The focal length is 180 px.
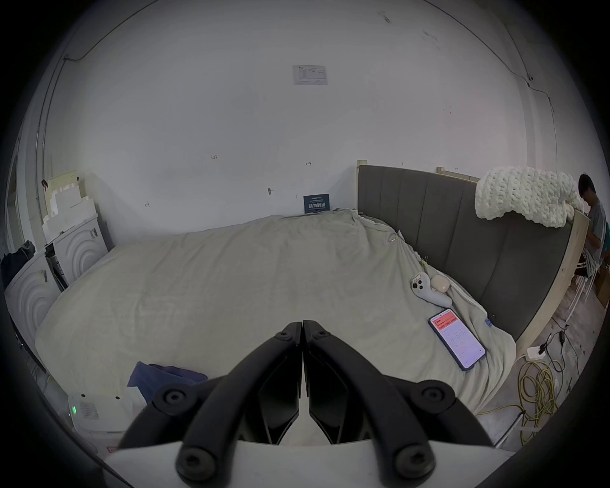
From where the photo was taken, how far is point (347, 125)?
1.04m

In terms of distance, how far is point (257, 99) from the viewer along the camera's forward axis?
0.88 metres

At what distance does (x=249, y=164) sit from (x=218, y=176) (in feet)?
0.73

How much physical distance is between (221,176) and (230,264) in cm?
71.6

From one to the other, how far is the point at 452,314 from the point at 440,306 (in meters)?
0.05

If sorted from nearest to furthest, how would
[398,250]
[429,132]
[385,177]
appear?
1. [398,250]
2. [385,177]
3. [429,132]

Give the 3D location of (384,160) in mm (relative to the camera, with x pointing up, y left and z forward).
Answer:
(628, -587, 1174)

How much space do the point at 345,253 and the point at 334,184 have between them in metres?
0.71

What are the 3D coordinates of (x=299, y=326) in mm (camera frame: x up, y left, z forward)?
(-50, 4, 103)

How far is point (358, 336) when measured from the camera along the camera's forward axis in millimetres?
354

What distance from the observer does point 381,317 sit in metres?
0.39

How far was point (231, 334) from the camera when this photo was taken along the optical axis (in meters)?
0.38

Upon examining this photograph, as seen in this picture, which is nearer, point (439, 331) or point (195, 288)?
point (439, 331)

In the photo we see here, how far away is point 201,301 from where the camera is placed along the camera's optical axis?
47.7 cm

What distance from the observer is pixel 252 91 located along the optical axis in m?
0.85

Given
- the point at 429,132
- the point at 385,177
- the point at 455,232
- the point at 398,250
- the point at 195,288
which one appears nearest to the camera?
the point at 455,232

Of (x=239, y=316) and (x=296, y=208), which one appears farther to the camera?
(x=296, y=208)

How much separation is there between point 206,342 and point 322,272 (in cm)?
39.4

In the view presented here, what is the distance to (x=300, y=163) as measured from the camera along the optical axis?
1114mm

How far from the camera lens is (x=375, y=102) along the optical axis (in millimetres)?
973

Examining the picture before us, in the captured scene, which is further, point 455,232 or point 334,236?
point 334,236

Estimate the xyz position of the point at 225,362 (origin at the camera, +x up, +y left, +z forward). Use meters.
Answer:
(-0.253, 0.172, 0.312)

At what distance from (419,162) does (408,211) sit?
961 mm
